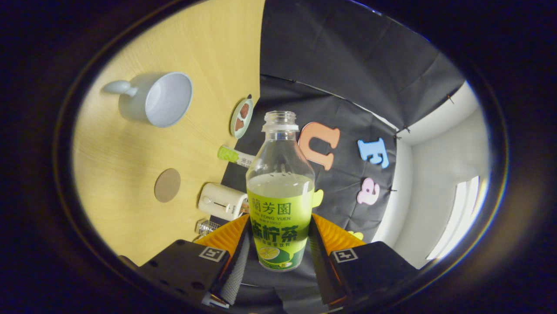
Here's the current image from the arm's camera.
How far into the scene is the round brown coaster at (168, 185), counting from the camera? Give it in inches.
12.8 inches

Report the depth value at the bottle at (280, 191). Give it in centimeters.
11.0 centimeters

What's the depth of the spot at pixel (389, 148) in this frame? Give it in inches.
39.6 inches

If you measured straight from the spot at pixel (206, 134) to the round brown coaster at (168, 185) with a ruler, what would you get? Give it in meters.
0.265 meters

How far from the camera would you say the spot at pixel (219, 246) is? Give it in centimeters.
8.4 centimeters

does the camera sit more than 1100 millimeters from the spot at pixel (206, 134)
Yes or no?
no

